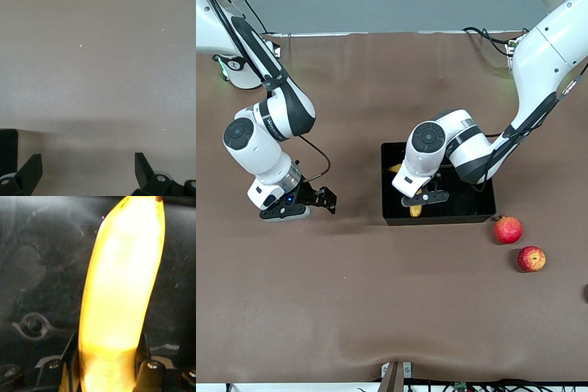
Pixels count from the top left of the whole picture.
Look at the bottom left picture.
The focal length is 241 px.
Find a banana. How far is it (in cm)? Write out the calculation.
Location: (119, 299)
Edges: (83, 290), (148, 303)
Apparent span = sqrt((148 - 83)^2 + (303 - 290)^2) = 66 px
True span: about 3.4 cm
Distance from the camera = focal length * true span / apparent span = 241 * 3.4 / 66 = 12.4 cm
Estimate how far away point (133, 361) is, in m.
0.127
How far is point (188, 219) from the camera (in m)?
0.175
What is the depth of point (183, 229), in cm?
17.6
